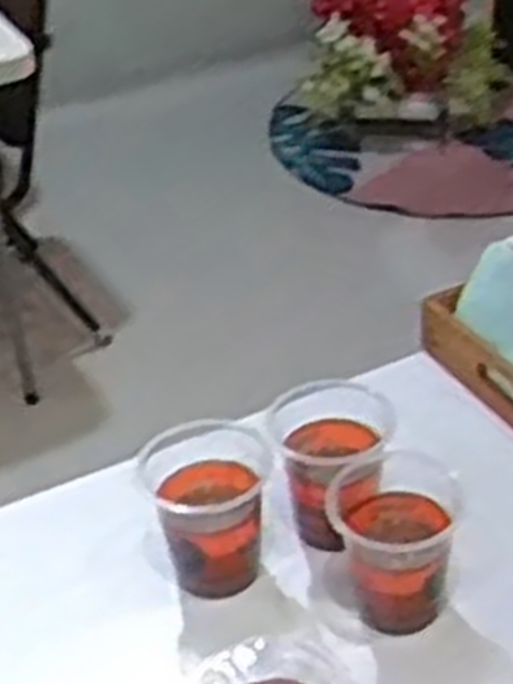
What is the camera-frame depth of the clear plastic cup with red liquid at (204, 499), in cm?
85.6
